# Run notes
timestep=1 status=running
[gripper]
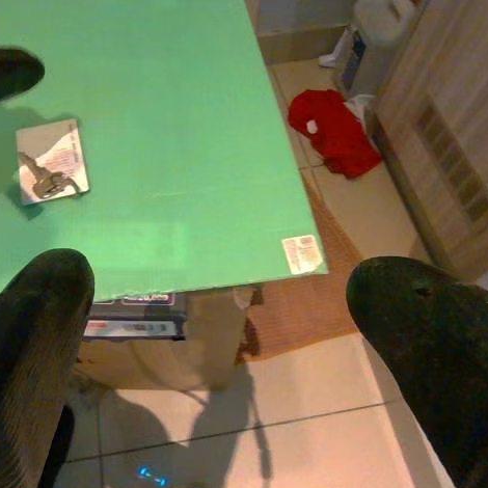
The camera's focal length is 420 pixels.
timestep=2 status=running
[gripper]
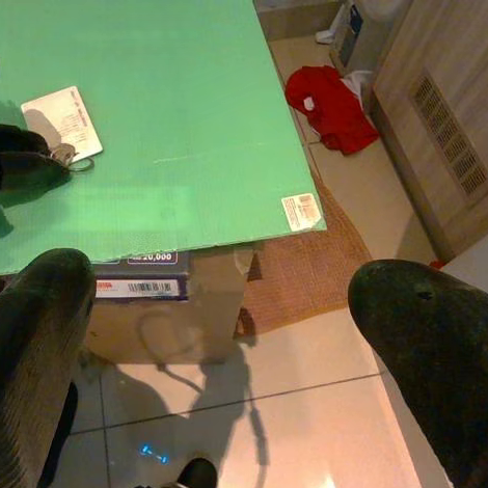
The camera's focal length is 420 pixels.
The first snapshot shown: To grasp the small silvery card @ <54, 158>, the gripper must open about 5.1 cm.
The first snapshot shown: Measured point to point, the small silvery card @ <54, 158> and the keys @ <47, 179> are 2.1 cm apart.
